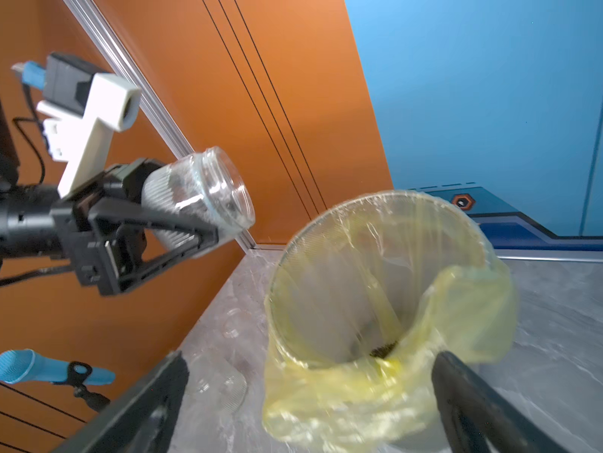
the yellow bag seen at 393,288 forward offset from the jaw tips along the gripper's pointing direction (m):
0.28
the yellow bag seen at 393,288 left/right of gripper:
right
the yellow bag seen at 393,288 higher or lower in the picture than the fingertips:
higher
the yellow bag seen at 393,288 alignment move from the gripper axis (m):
0.14 right, 0.20 down
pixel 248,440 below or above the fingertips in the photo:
below
